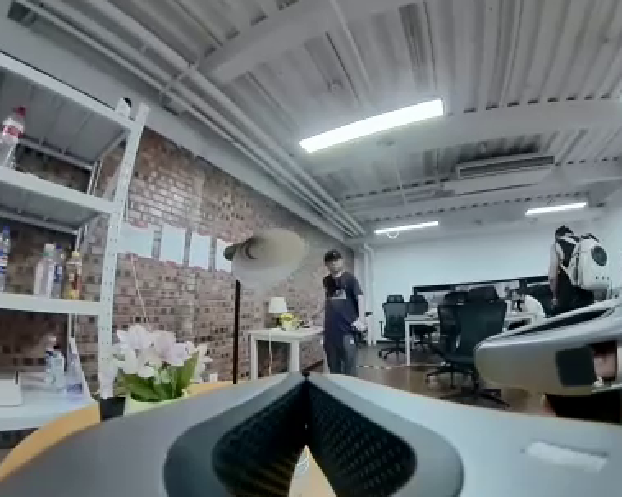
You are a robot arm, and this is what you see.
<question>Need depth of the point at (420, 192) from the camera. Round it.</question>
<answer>3.6m</answer>
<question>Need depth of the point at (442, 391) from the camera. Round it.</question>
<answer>2.3m</answer>
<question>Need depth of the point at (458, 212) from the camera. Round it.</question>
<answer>4.4m</answer>
